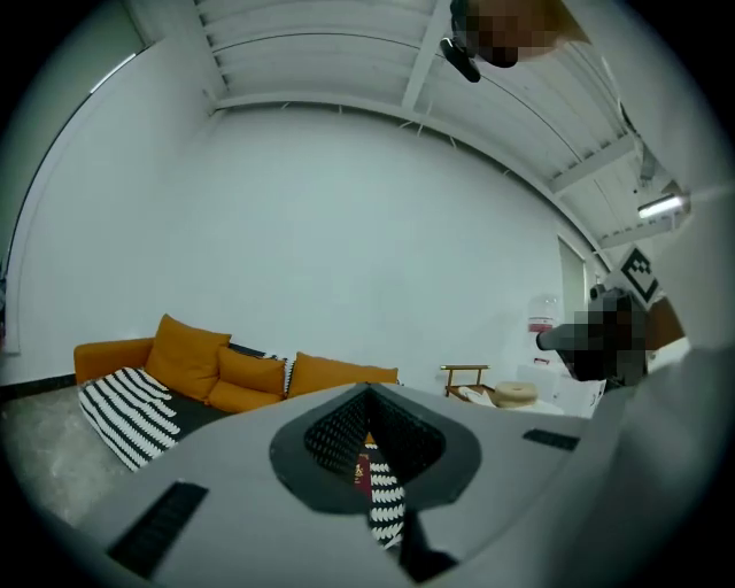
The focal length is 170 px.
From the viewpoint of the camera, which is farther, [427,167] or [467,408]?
[427,167]

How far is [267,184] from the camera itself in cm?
104.0

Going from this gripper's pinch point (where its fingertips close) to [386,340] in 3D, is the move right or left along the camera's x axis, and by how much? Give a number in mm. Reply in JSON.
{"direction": "right", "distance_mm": 112}

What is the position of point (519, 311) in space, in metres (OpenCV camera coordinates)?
(1.313, 0.151, 1.198)

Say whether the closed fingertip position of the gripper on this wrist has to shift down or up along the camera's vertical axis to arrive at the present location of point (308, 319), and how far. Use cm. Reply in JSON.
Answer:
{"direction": "down", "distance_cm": 9.7}

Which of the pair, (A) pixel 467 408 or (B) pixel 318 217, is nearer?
(A) pixel 467 408

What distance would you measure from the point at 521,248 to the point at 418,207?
112.3cm

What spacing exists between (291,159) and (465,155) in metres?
1.676

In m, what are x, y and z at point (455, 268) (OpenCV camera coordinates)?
(0.636, -0.188, 1.156)

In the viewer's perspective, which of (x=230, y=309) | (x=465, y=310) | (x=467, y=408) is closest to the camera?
(x=467, y=408)

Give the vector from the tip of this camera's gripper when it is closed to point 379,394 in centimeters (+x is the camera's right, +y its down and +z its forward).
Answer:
(-0.1, 0.5, -1.7)

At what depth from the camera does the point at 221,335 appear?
79.9 cm

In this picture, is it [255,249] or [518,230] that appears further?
[518,230]

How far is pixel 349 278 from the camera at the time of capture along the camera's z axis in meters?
1.046

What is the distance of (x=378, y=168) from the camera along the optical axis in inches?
46.45

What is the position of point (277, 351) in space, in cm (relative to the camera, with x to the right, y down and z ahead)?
(-52.9, 34.3, 93.0)

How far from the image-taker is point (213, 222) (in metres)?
0.945

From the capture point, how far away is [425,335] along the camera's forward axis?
3.498 feet

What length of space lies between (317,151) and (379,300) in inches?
50.68

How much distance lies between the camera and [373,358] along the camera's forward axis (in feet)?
3.305

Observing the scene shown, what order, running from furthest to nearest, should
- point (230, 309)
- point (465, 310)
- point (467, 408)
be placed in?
point (465, 310) → point (230, 309) → point (467, 408)

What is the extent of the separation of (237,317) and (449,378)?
1.370 metres

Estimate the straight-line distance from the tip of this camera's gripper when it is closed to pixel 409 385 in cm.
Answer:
108.2

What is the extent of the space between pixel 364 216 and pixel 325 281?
51.7 centimetres

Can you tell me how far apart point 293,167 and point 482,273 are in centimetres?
167.0

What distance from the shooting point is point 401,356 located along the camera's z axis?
1031 mm

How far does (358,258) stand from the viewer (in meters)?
1.069
